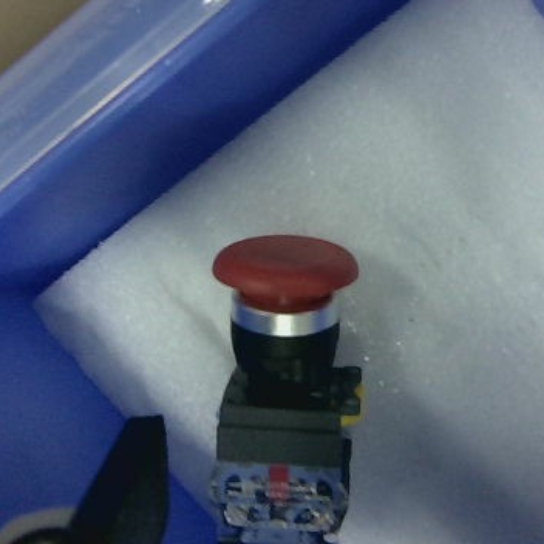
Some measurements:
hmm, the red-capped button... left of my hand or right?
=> left
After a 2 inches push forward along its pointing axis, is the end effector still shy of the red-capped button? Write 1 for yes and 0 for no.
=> 0
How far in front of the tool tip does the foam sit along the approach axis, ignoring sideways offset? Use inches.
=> 2.1
